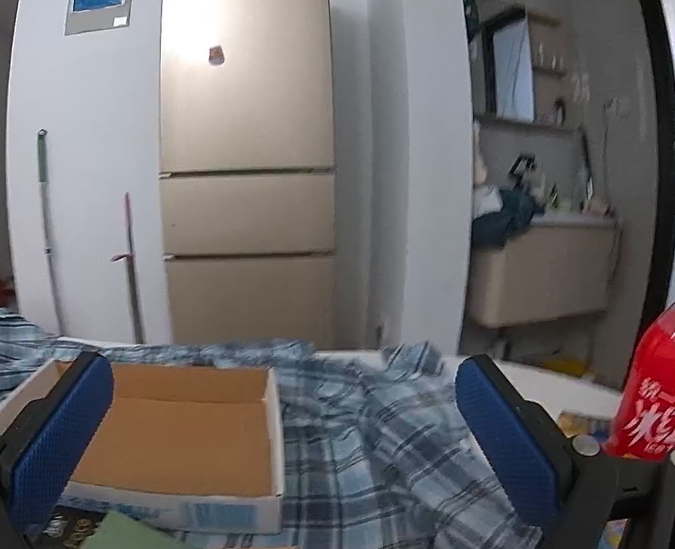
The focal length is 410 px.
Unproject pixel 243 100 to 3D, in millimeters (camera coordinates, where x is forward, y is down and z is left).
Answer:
(1087, -503, 265)

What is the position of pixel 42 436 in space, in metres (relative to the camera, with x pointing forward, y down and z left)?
(0.062, 0.035, 0.058)

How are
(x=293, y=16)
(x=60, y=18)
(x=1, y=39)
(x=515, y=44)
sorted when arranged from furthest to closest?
(x=1, y=39)
(x=515, y=44)
(x=60, y=18)
(x=293, y=16)

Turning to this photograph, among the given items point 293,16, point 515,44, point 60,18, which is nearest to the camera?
point 293,16

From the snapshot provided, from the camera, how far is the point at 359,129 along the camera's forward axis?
5.502ft

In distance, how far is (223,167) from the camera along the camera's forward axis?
1.127 m

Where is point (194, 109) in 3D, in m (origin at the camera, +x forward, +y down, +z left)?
(1.067, -0.480, 0.408)

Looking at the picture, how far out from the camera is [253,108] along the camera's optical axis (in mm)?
1098

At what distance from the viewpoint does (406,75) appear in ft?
4.089

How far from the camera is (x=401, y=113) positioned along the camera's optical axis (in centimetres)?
132.9

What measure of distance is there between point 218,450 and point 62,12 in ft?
6.563

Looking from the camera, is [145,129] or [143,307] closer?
[145,129]

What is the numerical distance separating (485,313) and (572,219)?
526 millimetres

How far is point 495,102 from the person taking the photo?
5.977 ft

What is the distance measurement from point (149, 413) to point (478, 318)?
4.609 ft

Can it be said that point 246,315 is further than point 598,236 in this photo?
No

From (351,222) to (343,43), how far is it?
791 millimetres

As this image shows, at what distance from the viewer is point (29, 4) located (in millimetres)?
1206

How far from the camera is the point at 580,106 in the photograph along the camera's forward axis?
1814mm

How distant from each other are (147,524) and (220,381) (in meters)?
0.186

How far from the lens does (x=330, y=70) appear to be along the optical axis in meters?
1.108

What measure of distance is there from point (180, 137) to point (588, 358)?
2.219m
